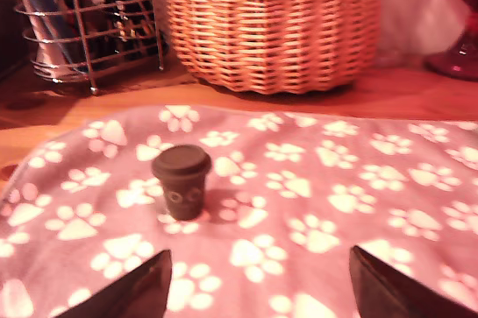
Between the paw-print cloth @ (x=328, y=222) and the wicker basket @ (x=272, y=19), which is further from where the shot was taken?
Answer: Farther: the wicker basket
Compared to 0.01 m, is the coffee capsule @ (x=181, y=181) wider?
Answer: Yes.
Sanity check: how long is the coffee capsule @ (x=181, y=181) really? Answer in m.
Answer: I'd guess 0.045 m.
